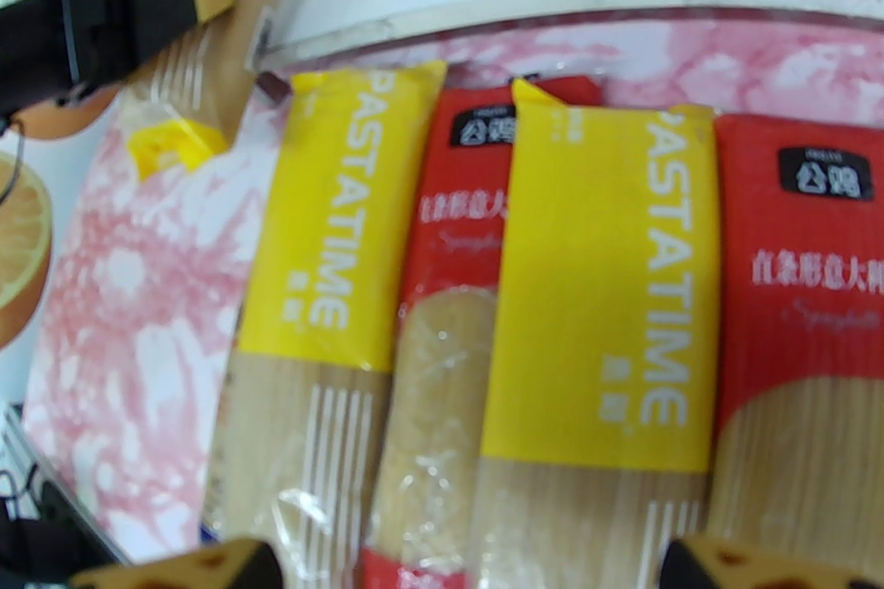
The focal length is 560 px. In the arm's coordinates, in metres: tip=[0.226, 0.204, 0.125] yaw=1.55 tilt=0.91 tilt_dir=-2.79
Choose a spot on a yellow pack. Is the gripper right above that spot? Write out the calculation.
Yellow pack: at (605, 357)
Going straight down, the gripper lands at: (597, 541)
Error right in the picture ≈ 0.006 m
Error up in the picture ≈ 0.062 m
Picture right, in the arm's axes = (cos(yaw), sin(yaw)) = (cos(1.55), sin(1.55)) = (0.021, 1.000)
Picture up, in the arm's axes = (-sin(yaw), cos(yaw)) = (-1.000, 0.021)
Move = error right × picture right + error up × picture up = 0.006 × (0.021, 1.000) + 0.062 × (-1.000, 0.021) = (-0.062, 0.007) m
New position = tip + move = (0.226, 0.204) + (-0.062, 0.007) = (0.164, 0.211) m
Distance to move = √((-0.062)² + 0.007²) = 0.062 m
Lined up (within 0.02 m)? 0.062 ≥ 0.02, so no
